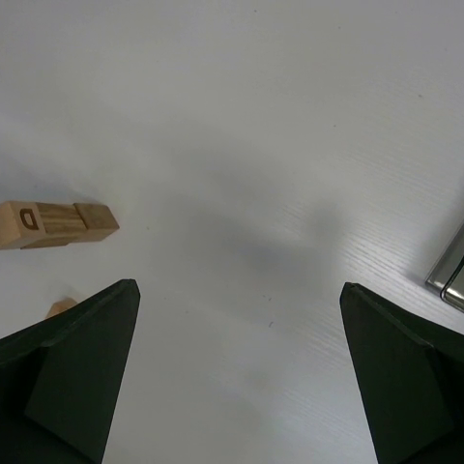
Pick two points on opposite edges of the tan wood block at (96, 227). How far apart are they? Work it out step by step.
Real span ≈ 3.9 cm
Edge pixels: (96, 204), (96, 241)
Span in pixels = 241 - 204 = 37 px
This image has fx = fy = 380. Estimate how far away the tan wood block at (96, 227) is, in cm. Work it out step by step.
Distance from the camera = focal length * real span / span in pixels = 380 * 3.9 / 37 = 40.1 cm
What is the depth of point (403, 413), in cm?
9.3
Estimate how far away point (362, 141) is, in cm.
37.1
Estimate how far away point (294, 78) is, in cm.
38.2
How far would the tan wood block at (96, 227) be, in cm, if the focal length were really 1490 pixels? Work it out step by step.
Distance from the camera = focal length * real span / span in pixels = 1490 * 3.9 / 37 = 157.1 cm
